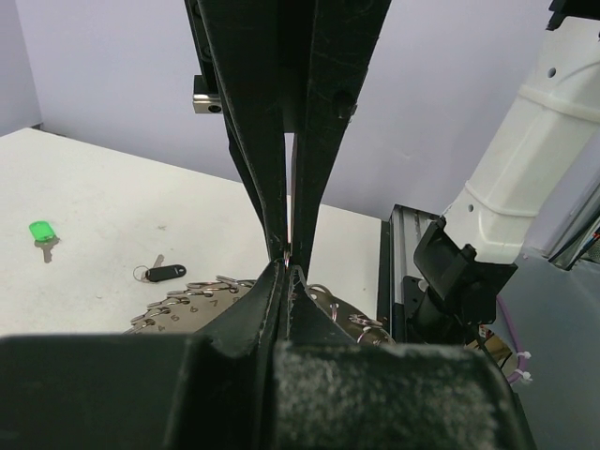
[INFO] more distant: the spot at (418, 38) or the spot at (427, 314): The spot at (418, 38)
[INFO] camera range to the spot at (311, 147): 0.133 meters
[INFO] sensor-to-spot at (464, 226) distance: 0.342 meters
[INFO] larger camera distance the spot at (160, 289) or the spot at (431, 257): The spot at (160, 289)
